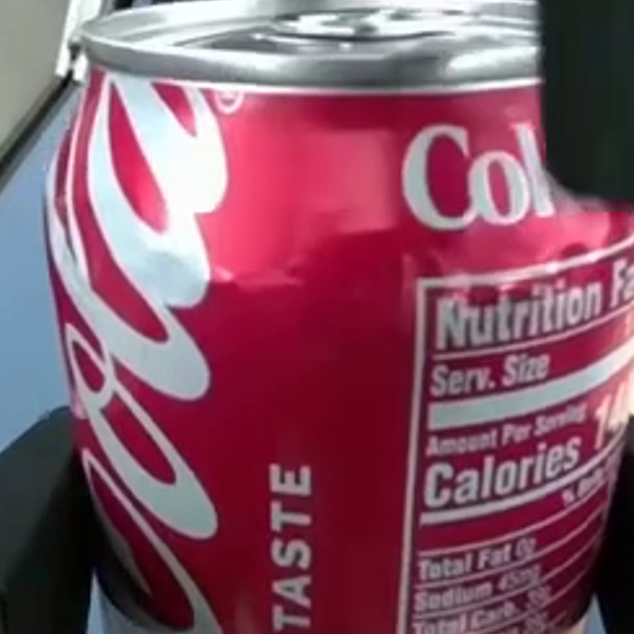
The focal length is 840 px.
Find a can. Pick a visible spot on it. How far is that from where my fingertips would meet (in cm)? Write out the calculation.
Where the fingertips would meet: pixel (343, 453), depth ~ 10.9 cm
Can: pixel (350, 304), depth ~ 6.4 cm
Ahead = object depth - fingertip depth = 6.4 - 10.9 = -4.5 cm
Right of the fingertips ~ -0.4 cm
Down from the fingertips ~ -1.9 cm
Total distance = sqrt(ahead**2 + right**2 + down**2) = sqrt((-4.5)**2 + (-0.4)**2 + (-1.9)**2) = 4.9 cm
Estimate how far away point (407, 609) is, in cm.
7.5
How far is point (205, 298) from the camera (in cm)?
6.6
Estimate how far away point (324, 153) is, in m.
0.063
